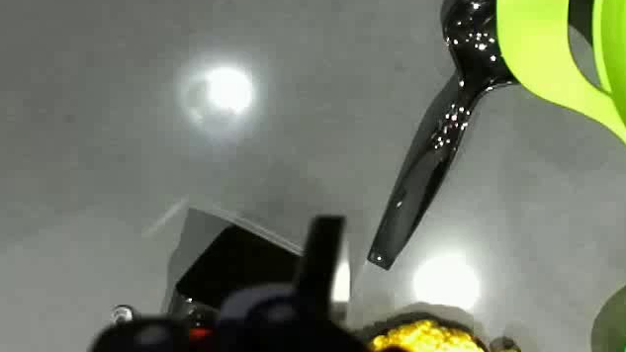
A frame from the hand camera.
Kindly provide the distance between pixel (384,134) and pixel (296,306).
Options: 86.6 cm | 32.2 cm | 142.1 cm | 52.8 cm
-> 32.2 cm
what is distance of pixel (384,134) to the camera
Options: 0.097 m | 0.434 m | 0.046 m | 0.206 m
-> 0.434 m
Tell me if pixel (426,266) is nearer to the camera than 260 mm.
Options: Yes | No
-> No
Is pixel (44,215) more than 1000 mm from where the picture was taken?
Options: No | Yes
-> No
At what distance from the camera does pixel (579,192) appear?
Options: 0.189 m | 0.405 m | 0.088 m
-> 0.405 m
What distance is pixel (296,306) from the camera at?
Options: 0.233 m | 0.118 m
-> 0.118 m
